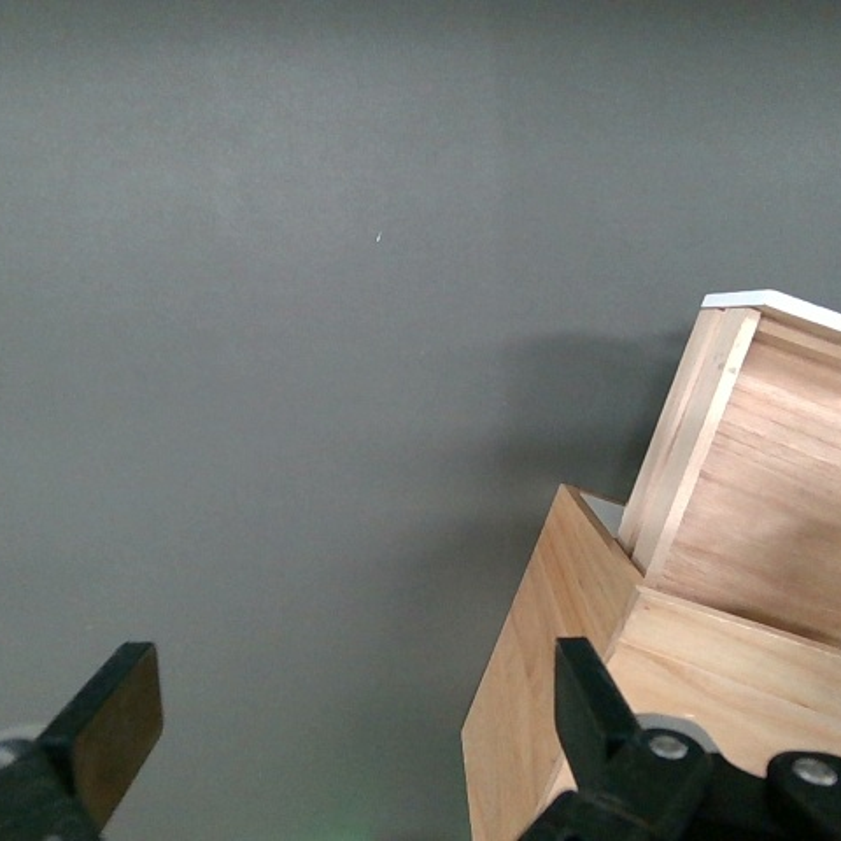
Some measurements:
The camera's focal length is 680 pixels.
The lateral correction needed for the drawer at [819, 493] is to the right.
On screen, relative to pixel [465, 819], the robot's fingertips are higher.
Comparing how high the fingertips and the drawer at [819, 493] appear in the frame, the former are lower.
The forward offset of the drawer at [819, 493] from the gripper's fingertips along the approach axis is 282 millimeters.
